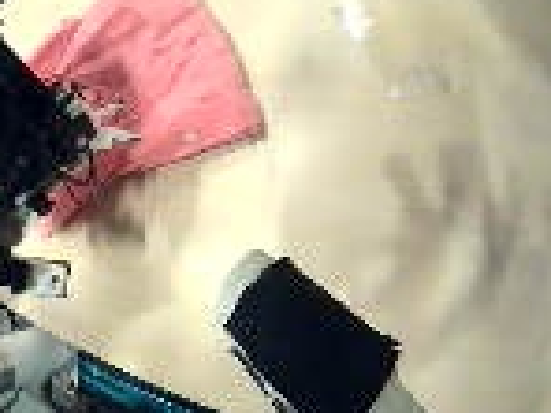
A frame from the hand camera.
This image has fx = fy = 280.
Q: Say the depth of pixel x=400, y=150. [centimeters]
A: 25.3 cm
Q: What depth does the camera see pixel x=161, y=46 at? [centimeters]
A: 24.3 cm
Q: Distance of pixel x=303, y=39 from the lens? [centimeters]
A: 27.0 cm
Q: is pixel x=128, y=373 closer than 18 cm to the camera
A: nope
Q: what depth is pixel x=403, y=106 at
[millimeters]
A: 252 mm
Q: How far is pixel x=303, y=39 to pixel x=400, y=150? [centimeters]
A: 13.8 cm
